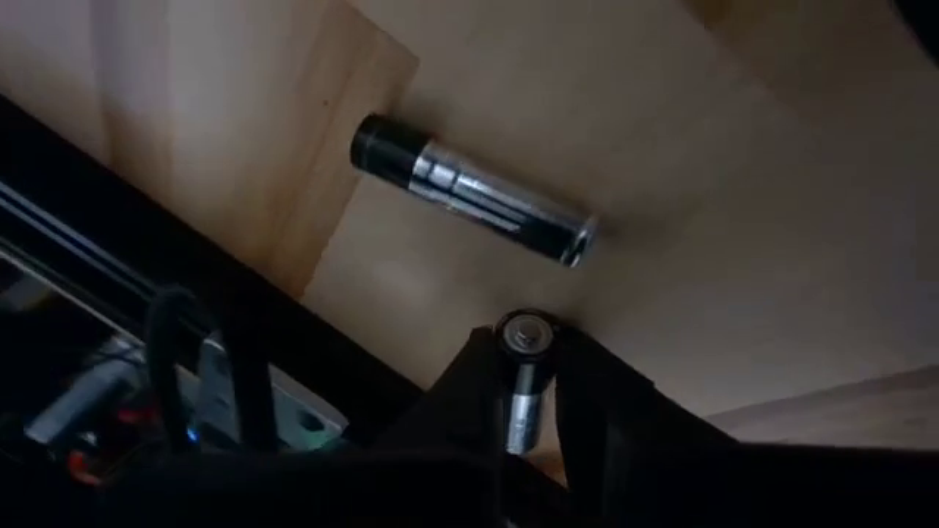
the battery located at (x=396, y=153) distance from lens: 7 cm
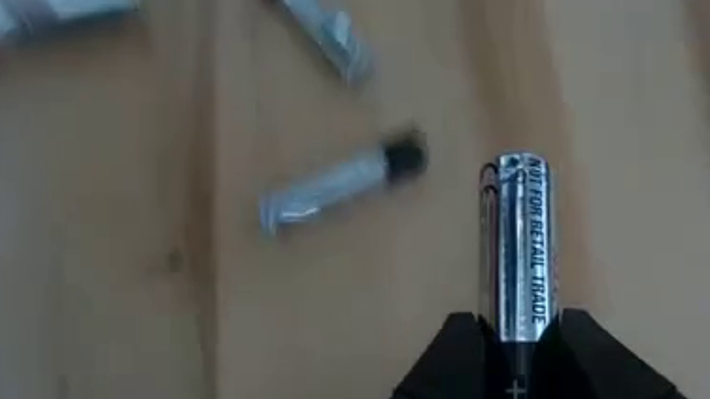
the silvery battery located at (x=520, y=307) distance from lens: 10 cm
